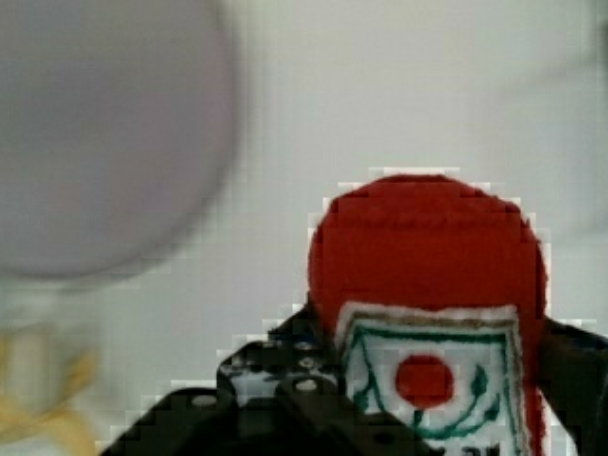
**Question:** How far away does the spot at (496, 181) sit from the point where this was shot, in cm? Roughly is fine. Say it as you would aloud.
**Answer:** Forty centimetres

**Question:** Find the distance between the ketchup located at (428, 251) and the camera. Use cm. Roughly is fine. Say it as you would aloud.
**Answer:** Fifteen centimetres

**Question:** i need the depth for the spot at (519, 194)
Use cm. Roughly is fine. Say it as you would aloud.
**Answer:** Thirty-nine centimetres

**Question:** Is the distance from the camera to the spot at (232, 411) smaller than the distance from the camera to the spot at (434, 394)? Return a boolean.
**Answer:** True

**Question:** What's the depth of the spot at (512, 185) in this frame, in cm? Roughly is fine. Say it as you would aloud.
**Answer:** Forty centimetres

